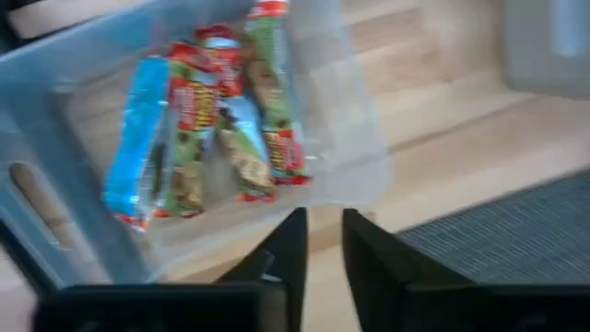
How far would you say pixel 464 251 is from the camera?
0.961 feet

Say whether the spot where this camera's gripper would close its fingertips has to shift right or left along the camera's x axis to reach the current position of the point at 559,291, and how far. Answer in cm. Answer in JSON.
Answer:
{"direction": "right", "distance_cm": 2.1}

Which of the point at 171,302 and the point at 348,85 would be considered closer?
the point at 171,302

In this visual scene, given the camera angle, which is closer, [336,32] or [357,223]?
[357,223]

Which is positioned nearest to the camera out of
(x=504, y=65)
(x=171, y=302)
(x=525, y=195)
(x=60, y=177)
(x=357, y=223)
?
(x=171, y=302)

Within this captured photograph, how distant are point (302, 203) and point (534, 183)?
8.81 inches

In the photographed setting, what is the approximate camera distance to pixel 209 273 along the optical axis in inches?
10.50

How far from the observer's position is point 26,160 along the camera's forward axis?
199 mm

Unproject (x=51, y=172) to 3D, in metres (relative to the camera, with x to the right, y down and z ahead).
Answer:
(-0.172, 0.003, 0.206)

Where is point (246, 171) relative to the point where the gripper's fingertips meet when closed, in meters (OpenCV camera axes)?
(-0.046, -0.017, 0.104)

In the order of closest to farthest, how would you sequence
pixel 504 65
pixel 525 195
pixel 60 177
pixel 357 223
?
pixel 357 223 → pixel 60 177 → pixel 504 65 → pixel 525 195

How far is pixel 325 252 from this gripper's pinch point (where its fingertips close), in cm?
17.6

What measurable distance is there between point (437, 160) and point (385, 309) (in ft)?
0.751

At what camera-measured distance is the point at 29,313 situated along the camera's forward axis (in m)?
0.250

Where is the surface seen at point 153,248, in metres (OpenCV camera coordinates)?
(-0.123, 0.068, 0.254)

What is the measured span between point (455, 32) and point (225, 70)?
0.607ft

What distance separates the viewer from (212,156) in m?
0.240

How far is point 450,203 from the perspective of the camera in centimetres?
27.7

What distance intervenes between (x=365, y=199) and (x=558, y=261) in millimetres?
229

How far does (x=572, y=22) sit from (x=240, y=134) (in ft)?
0.725

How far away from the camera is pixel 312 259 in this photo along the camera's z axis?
27.5 cm

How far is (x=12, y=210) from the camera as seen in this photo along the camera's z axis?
21.6cm

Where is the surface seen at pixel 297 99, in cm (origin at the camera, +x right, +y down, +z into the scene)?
(0.0, -5.5, 23.4)

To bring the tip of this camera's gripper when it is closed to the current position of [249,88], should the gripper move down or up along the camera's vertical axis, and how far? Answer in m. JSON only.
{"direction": "up", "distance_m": 0.074}

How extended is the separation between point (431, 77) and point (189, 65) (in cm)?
18.8

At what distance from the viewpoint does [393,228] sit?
0.909 ft

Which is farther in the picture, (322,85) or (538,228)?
(538,228)
